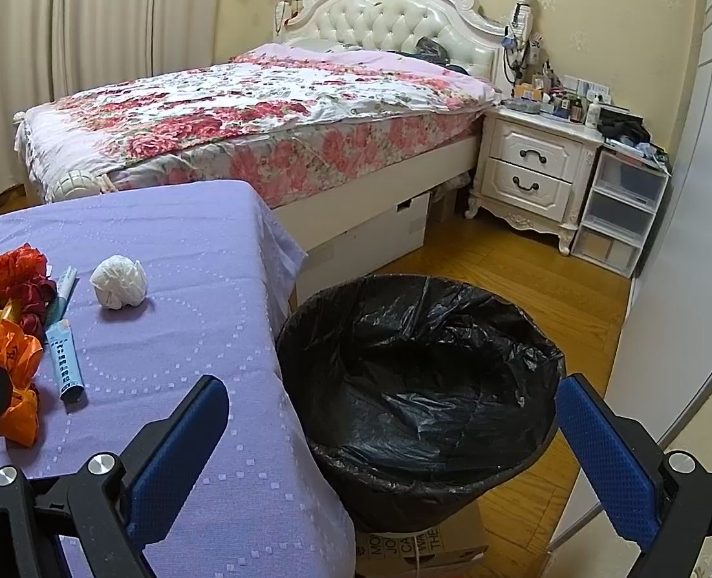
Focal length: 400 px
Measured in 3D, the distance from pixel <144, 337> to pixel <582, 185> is 172 centimetres.
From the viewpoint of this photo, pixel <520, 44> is 162 centimetres away.
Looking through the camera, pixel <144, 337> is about 26 centimetres away.
